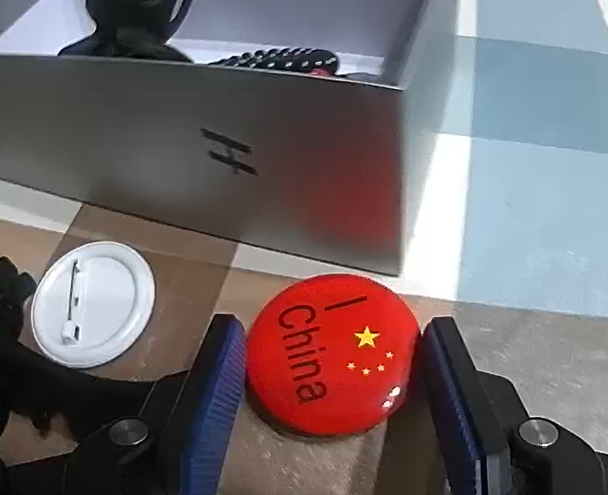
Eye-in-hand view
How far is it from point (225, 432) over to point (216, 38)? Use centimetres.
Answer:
17
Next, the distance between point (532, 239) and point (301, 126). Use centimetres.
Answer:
8
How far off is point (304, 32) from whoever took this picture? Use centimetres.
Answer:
20
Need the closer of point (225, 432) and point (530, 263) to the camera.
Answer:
point (225, 432)
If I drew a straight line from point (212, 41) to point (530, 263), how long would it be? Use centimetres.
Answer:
16
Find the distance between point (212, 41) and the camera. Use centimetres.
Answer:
22
